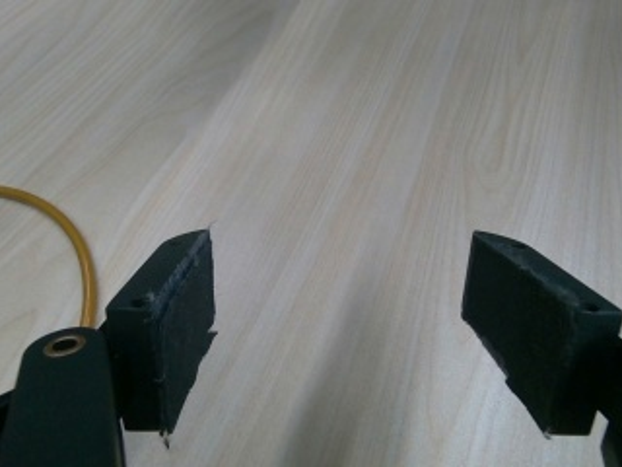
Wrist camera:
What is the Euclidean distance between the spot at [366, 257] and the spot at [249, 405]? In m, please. Best guess: 0.080 m.
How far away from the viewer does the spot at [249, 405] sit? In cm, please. About 15.8 cm.
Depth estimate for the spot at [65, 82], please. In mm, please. 254 mm.
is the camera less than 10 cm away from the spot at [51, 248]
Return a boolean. false
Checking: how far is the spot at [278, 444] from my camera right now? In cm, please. About 15.1 cm from the camera.
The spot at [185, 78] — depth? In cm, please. The spot at [185, 78] sits about 25.7 cm away.
